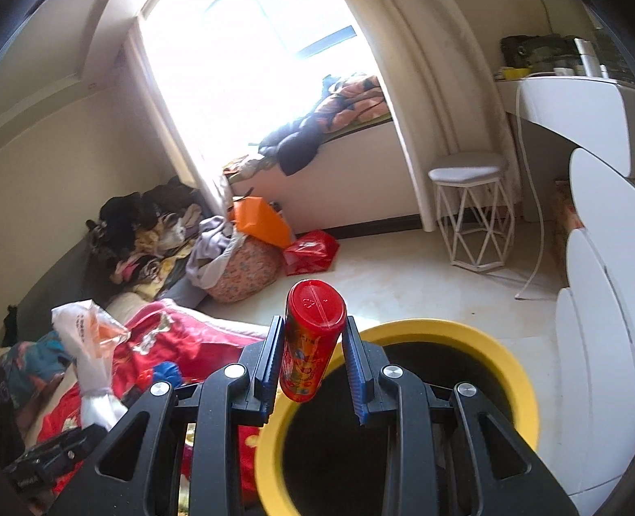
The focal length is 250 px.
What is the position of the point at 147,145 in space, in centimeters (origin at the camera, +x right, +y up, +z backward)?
(-185.1, 124.0, -205.4)

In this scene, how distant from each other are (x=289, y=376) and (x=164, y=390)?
83 mm

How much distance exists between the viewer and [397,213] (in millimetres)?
1399

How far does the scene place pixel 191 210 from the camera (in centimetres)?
174.6

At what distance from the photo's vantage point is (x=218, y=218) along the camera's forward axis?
157.8 cm

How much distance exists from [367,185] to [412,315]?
2.588ft

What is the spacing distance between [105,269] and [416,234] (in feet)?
6.873

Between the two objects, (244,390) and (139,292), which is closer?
(244,390)

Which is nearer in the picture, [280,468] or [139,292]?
[280,468]

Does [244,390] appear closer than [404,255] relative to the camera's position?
Yes

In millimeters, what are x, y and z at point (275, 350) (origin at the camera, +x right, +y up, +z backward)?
(-17, -37, -94)

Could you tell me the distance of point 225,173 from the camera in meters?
1.822

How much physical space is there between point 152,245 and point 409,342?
1.792 metres

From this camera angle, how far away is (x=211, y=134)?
1750 millimetres

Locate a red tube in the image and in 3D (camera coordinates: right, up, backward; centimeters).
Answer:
[309, 341], at (-0.4, -3.8, -11.1)

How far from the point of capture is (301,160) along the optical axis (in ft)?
4.572

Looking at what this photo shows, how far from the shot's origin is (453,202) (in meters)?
0.928

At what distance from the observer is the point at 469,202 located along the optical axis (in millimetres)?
1060
